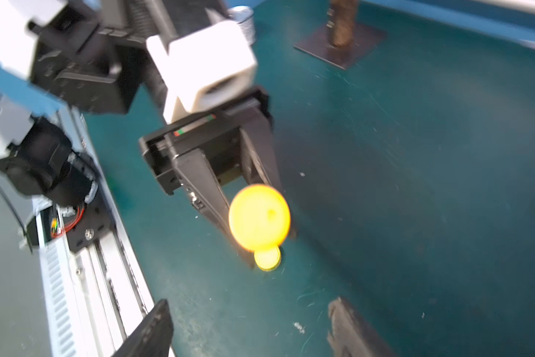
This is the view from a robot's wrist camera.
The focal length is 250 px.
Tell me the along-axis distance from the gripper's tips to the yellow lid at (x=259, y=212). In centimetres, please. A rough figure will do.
5 cm.

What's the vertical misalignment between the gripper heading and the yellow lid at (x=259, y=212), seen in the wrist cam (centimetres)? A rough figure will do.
Up by 1 cm.

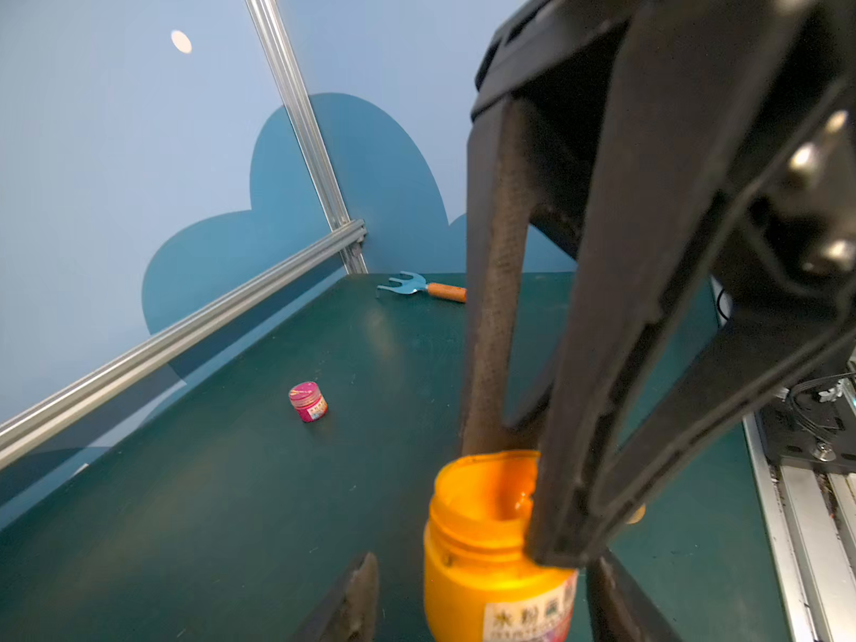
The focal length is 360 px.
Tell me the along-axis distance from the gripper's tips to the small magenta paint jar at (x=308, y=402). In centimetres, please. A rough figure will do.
28 cm.

